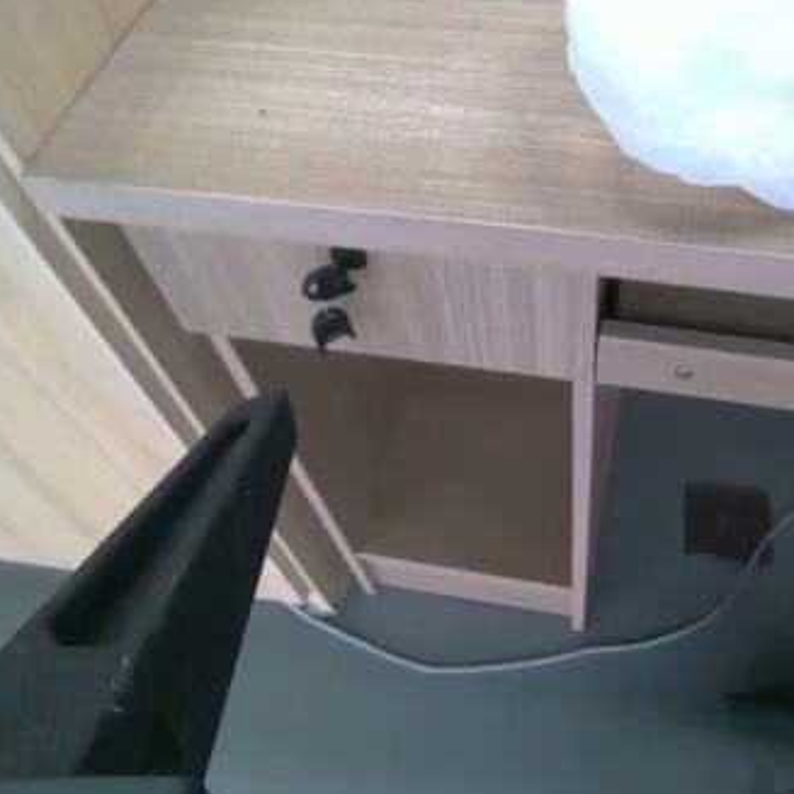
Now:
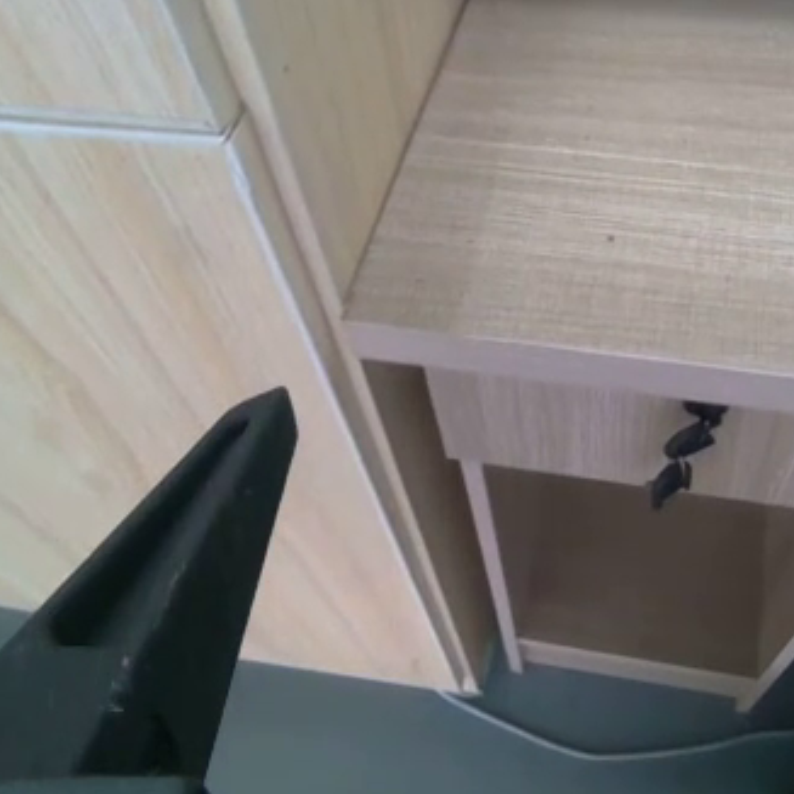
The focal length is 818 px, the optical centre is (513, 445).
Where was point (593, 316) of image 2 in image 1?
[227, 169]
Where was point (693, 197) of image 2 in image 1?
[344, 80]
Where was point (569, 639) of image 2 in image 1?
[403, 553]
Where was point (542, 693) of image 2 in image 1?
[393, 612]
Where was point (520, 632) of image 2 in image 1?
[356, 545]
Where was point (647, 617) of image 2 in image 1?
[477, 534]
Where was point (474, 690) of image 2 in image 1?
[326, 608]
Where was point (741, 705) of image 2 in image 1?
[576, 622]
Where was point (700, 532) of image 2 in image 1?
[536, 458]
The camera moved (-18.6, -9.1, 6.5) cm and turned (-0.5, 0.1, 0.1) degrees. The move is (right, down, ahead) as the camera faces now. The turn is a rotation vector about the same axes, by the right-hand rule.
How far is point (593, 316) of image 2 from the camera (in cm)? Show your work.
In image 1: (227, 169)
Lens distortion: small
Corrected for the turn = (227, 169) rotated by (0.5, -0.1, -0.1) degrees = (224, 161)
Shift in x = 224 − 593 = -369 px
Pixels from centre = 224 − 513 = -289 px
Depth = (focal length × move right − pixels from centre × move ahead) / shift = (818 × (-18.6) − (-289) × 6.5) / (-369) = (-15214.8 − (-1878.5)) / (-369) = -13336.3 / (-369) = 36.1 cm
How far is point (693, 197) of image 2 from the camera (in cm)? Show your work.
In image 1: (344, 80)
Lens distortion: small
Corrected for the turn = (344, 80) rotated by (0.5, -0.1, -0.1) degrees = (341, 72)
Shift in x = 341 − 693 = -352 px
Pixels from centre = 341 − 513 = -172 px
Depth = (focal length × move right − pixels from centre × move ahead) / shift = (818 × (-18.6) − (-172) × 6.5) / (-352) = (-15214.8 − (-1118)) / (-352) = -14096.8 / (-352) = 40.0 cm
